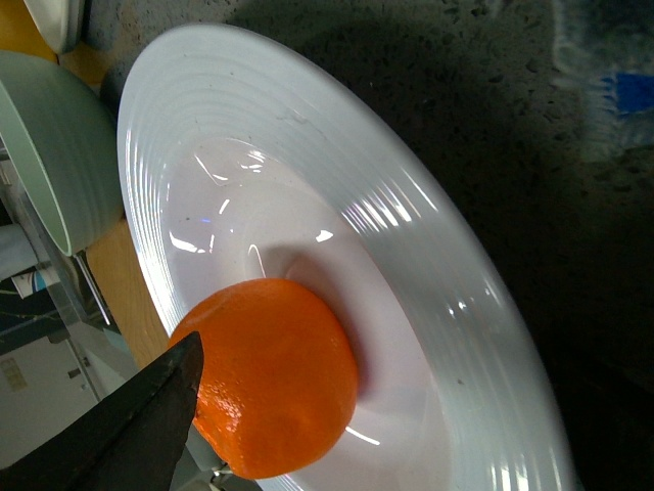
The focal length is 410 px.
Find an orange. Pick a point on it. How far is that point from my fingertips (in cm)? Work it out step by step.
Where the fingertips would meet: at (359, 341), depth ≈ 10.0 cm
Orange: at (280, 377), depth ≈ 12.9 cm
Forward = object depth - fingertip depth = 12.9 - 10.0 = 2.9 cm
Right of the fingertips ≈ -2.3 cm
Down from the fingertips ≈ 1.8 cm
Distance = √(forward² + right² + down²) = √(2.9² + (-2.3)² + 1.8²) = 4.1 cm
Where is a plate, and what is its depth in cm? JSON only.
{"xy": [260, 171], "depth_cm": 13.9}
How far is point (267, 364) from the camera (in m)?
0.129
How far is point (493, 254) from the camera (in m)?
0.101
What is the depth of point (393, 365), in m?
0.141
